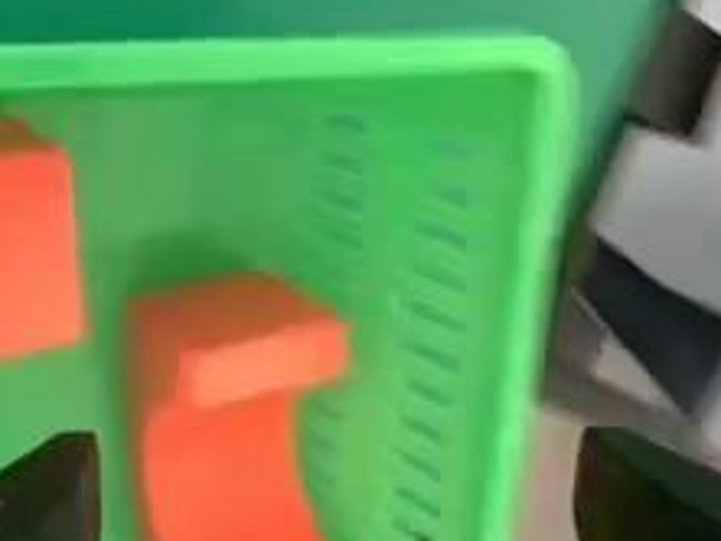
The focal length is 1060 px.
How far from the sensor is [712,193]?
59.0cm

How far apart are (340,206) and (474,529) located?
0.198 feet

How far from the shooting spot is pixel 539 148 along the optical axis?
0.158 meters

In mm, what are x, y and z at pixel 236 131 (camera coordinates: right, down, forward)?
(-23, -25, 193)

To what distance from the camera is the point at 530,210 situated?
16.2cm

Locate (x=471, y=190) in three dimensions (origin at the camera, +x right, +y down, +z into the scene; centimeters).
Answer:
(1.7, -1.2, 16.8)

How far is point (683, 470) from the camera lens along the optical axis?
0.092m

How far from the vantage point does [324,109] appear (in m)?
0.185

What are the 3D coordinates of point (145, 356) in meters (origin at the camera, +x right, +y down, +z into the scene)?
(-0.039, 0.015, 0.186)

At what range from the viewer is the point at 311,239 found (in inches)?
7.68

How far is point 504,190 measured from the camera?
0.164m

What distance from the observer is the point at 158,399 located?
18.2 centimetres

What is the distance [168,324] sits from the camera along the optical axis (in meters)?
0.182
